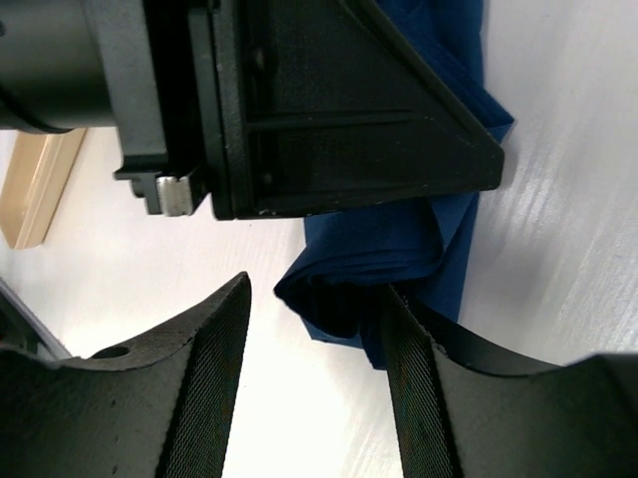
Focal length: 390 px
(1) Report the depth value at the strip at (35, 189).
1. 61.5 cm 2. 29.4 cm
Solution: 2
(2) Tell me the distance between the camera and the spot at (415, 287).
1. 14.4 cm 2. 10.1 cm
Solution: 1
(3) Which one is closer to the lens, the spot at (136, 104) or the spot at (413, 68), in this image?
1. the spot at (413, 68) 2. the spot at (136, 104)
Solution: 2
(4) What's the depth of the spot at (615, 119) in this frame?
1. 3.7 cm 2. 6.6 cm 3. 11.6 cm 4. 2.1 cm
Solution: 3
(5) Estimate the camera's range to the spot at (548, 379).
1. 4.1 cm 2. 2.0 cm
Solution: 1
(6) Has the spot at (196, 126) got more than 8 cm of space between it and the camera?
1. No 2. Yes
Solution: 2
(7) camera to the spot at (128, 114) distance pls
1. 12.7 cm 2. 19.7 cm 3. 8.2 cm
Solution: 3
